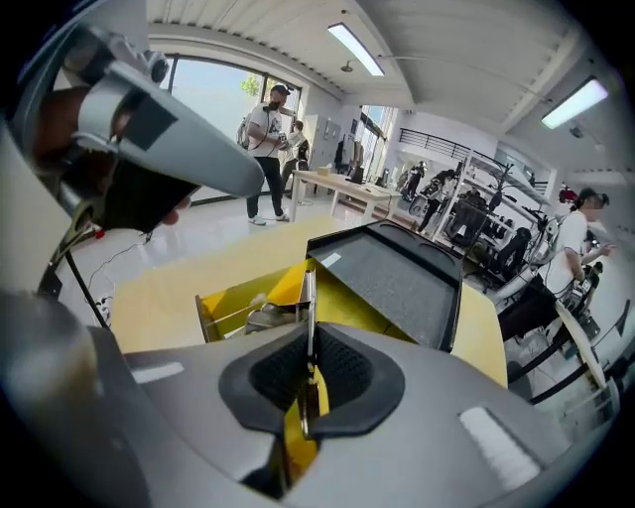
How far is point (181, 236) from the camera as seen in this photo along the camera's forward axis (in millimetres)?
3799

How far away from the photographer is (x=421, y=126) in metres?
11.55

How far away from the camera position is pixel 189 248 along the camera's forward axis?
342.9 centimetres

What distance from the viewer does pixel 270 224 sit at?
17.246 feet

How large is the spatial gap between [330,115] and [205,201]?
358.08 inches

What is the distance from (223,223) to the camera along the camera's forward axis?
4.78m

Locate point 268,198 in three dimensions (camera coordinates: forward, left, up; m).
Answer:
(7.646, 2.637, 2.717)

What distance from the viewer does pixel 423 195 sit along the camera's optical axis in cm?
576.5

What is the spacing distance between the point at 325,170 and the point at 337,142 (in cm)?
679.3

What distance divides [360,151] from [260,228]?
10145mm

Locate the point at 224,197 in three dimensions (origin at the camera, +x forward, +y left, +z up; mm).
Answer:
(6419, 4497, 2501)

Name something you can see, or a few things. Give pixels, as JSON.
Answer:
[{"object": "black case", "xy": [397, 283]}, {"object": "yellow container", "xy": [213, 313]}]

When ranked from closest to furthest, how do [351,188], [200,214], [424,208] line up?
[351,188] < [200,214] < [424,208]

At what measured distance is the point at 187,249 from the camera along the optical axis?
3.38 metres

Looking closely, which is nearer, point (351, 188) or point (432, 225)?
point (351, 188)

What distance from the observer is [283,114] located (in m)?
6.50

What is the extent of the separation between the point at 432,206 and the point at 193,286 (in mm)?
8247

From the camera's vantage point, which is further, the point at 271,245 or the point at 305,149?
the point at 305,149
